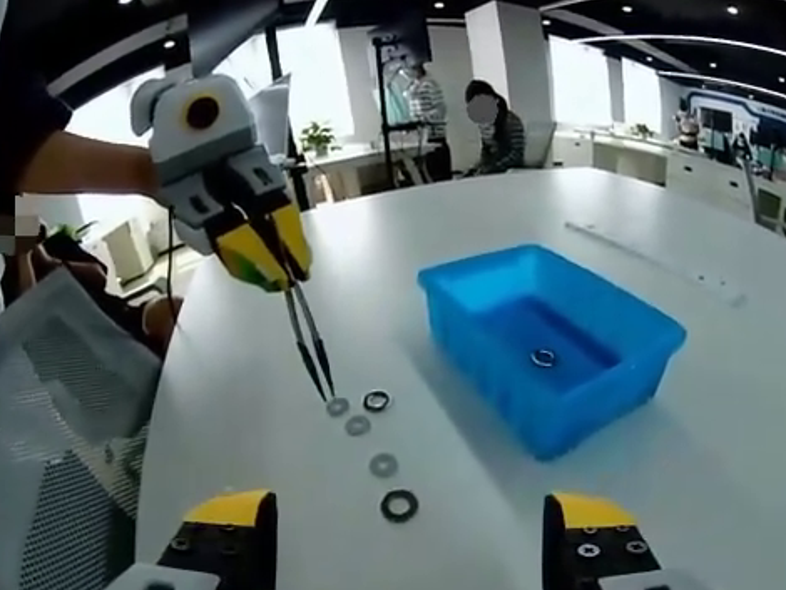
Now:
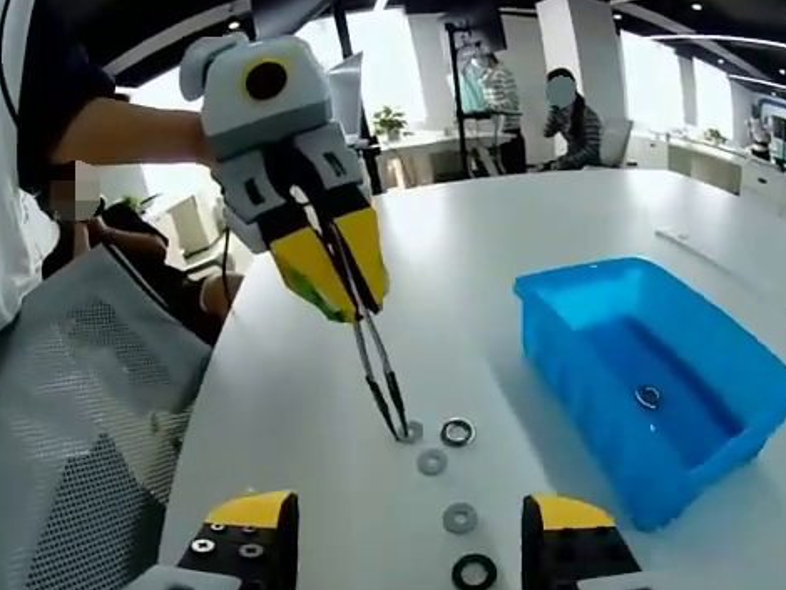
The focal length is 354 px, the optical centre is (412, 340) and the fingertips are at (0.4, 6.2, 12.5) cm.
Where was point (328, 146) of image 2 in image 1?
[256, 163]
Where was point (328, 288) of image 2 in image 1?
[265, 263]
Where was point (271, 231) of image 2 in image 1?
[216, 231]
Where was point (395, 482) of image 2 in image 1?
[327, 444]
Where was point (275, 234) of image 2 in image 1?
[219, 233]
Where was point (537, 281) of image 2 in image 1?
[437, 272]
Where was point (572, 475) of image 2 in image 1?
[478, 426]
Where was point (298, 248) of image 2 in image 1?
[239, 239]
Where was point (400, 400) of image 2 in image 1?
[327, 368]
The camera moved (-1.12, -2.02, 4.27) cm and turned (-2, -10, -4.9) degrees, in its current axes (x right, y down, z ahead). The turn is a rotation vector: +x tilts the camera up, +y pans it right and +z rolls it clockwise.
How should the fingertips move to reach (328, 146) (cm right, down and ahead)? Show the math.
Match in image 1: (256, 163)
Lens distortion: too large to triangulate
Depth by eye ≈ 17.2 cm
Right of the camera ≈ -4.7 cm
Down from the camera ≈ -10.9 cm
From the fingertips = (right, down, depth) − fingertips = (-4.7, -10.9, 17.2) − (0.4, 6.2, 12.5) = (-5.1, -17.1, 4.7) cm
Between the fingers? no
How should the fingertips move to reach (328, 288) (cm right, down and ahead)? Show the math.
Match in image 1: (265, 263)
Lens distortion: too large to triangulate
Depth by eye ≈ 14.8 cm
Right of the camera ≈ -3.6 cm
Down from the camera ≈ -2.3 cm
From the fingertips = (right, down, depth) − fingertips = (-3.6, -2.3, 14.8) − (0.4, 6.2, 12.5) = (-4.0, -8.5, 2.3) cm
Between the fingers? no
